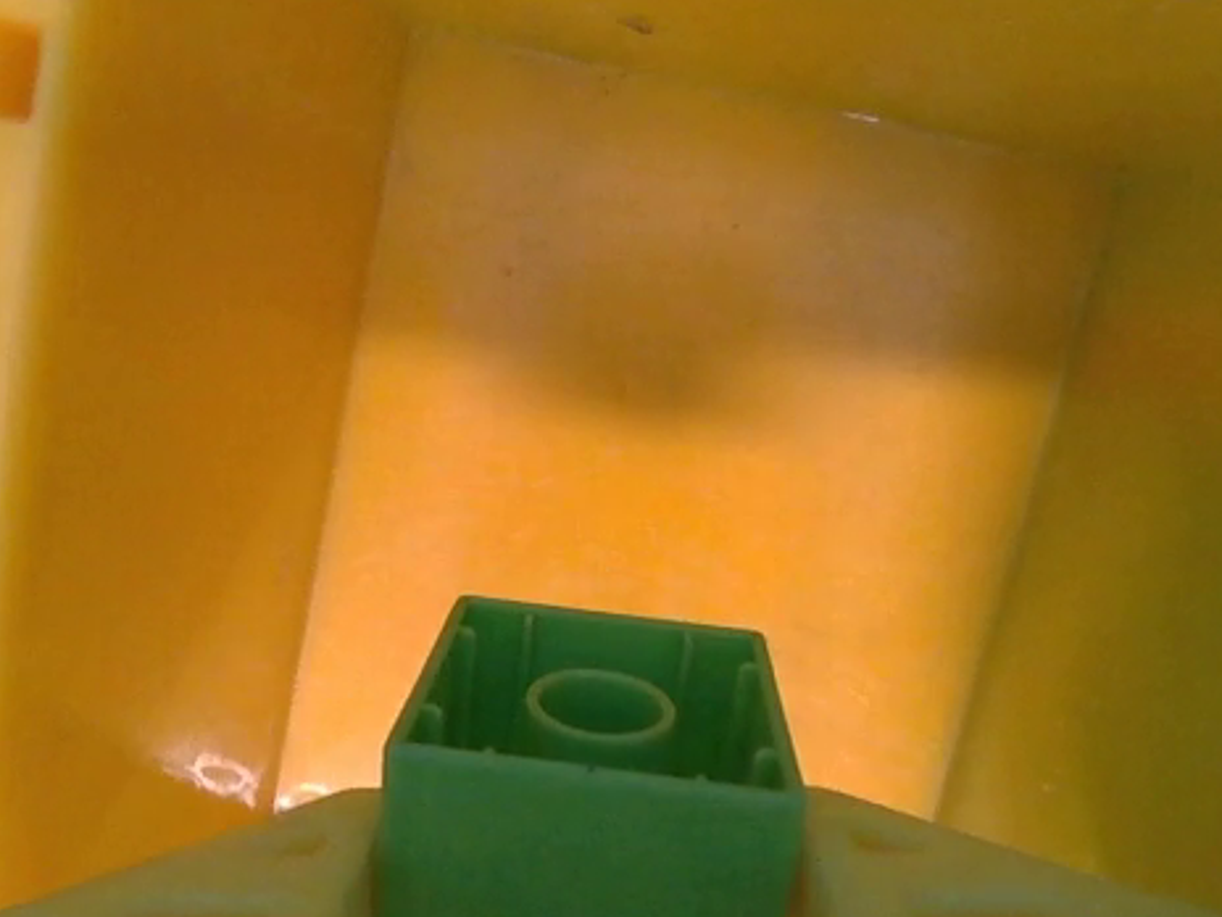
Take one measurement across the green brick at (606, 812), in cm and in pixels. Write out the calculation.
Physical size ≈ 3.2 cm
Endpoints: (383, 785), (799, 837)
Apparent size = √((799 - 383)² + (837 - 785)²) = 419 px
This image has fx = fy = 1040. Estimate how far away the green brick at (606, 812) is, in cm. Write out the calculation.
Depth = focal length · physical size / apparent size = 1040 · 3.2 / 419 = 7.9 cm
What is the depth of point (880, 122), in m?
0.140
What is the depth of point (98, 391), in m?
0.087
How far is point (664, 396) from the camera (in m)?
0.148
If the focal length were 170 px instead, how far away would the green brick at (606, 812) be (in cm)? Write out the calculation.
Depth = focal length · physical size / apparent size = 170 · 3.2 / 419 = 1.3 cm
